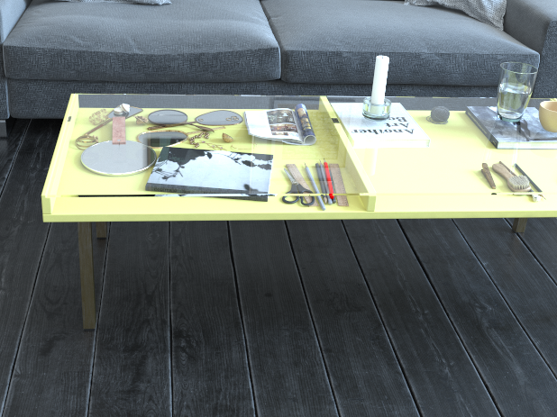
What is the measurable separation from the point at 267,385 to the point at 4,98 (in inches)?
61.0

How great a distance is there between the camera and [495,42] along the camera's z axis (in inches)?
115

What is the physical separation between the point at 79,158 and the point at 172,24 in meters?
8.77

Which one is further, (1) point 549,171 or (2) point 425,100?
(2) point 425,100

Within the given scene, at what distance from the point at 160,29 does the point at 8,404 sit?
1591 millimetres

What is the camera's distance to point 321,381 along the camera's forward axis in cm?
178

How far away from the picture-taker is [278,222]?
2.40 meters

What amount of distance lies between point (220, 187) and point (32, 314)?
9507mm

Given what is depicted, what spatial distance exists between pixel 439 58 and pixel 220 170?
28.9 feet

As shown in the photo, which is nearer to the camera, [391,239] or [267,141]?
[391,239]

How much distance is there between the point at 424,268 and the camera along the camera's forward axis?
7.32 feet

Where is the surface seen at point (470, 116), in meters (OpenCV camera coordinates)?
(2.83, -1.36, 11.76)

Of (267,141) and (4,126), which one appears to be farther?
(267,141)

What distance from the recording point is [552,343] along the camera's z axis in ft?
6.43

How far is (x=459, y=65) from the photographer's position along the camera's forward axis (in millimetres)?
2858

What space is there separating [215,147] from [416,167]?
9.70 feet

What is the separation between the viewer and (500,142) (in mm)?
11424

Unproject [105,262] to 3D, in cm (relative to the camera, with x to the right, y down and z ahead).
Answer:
(-47, 15, 215)

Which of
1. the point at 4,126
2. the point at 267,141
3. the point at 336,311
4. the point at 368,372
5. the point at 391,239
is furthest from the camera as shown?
the point at 267,141

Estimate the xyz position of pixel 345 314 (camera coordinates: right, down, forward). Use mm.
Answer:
(168, 265, 2009)

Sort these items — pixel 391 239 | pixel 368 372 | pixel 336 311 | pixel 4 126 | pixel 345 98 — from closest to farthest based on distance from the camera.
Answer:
pixel 368 372 → pixel 336 311 → pixel 391 239 → pixel 4 126 → pixel 345 98

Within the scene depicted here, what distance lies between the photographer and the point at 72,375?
175 centimetres

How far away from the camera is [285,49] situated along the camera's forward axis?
2.77 metres
